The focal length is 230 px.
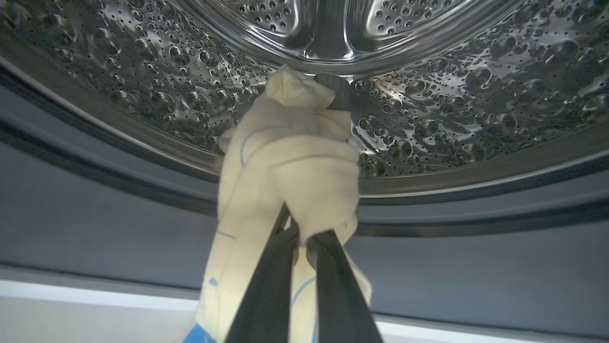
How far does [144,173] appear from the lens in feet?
0.480

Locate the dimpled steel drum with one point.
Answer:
[452,119]

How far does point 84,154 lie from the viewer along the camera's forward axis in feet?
0.399

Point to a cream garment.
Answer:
[290,176]

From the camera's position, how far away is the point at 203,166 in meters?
0.174

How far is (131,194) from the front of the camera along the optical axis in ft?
0.459

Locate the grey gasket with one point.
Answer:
[476, 267]

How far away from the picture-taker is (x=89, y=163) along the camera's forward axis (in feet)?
0.406

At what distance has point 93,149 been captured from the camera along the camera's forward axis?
0.126 metres
